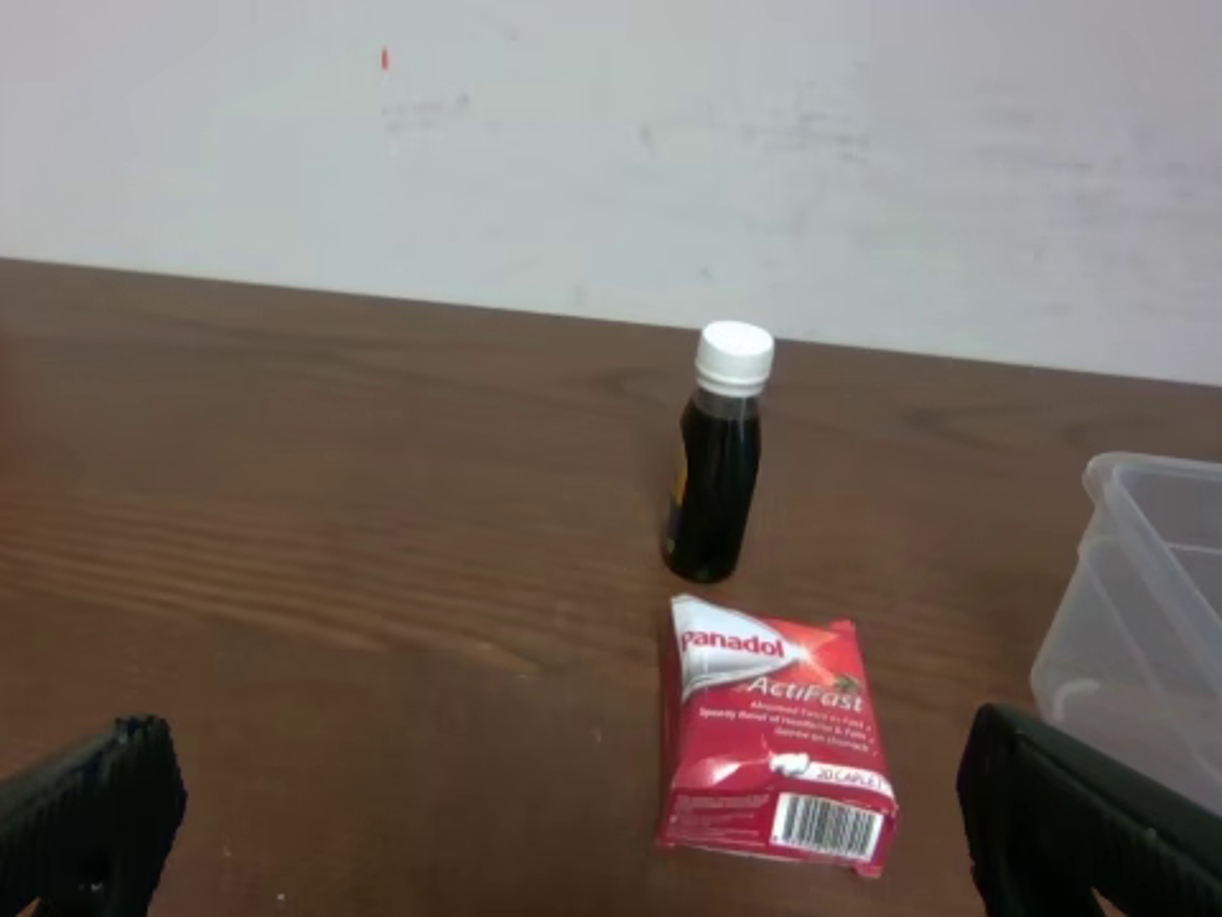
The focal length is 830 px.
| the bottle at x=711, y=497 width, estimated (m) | 0.031 |
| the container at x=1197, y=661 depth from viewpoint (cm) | 22.1 |
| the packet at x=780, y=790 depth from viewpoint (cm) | 24.9 |
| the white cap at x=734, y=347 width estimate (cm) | 2.8 |
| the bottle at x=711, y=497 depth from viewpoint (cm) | 34.6 |
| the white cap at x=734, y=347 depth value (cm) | 31.8 |
